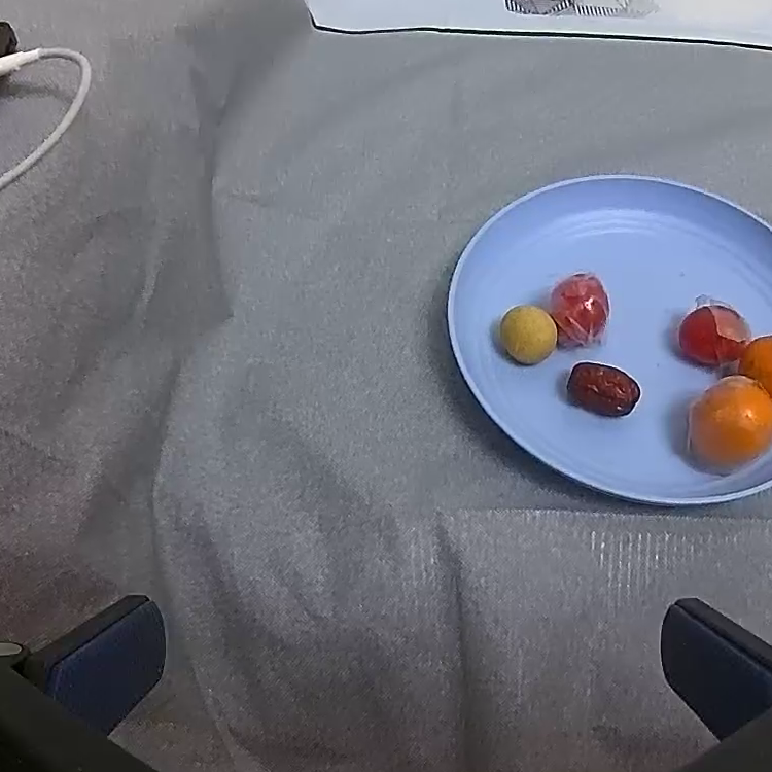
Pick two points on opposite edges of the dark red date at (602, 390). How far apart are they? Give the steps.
Physical size ~ 3.2 cm
Edges: (567, 380), (637, 400)
Size in pixels = sqrt((637 - 567)**2 + (400 - 380)**2) = 73 px
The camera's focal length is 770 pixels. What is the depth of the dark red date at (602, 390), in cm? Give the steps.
Distance from the camera = focal length * physical size / size in pixels = 770 * 3.2 / 73 = 33.8 cm
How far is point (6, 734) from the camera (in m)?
0.071
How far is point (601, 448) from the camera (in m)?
0.331
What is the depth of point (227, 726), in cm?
29.4
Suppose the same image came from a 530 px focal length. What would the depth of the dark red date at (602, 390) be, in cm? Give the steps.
Distance from the camera = focal length * physical size / size in pixels = 530 * 3.2 / 73 = 23.2 cm
